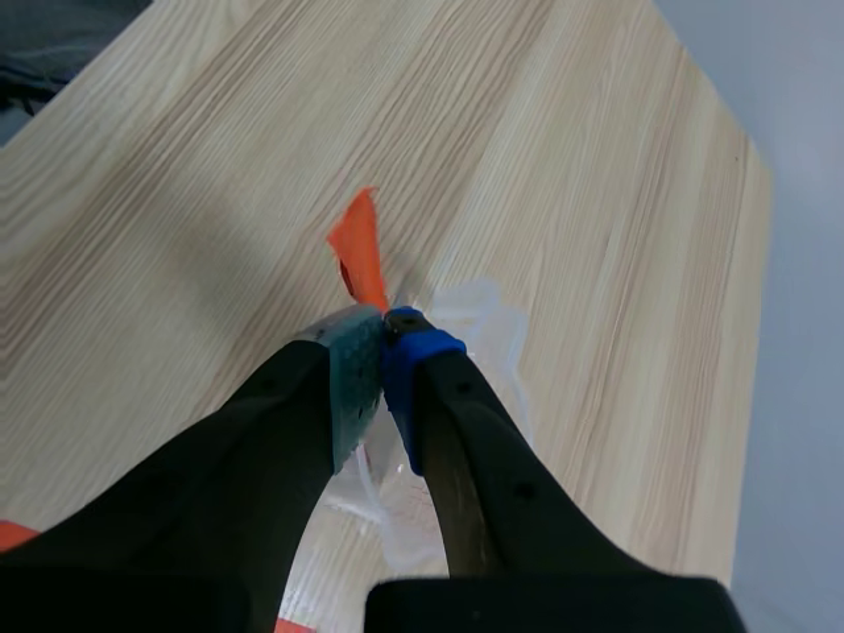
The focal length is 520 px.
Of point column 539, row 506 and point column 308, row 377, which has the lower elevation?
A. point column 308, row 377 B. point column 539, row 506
A
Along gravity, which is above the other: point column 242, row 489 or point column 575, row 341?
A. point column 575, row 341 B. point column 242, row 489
B
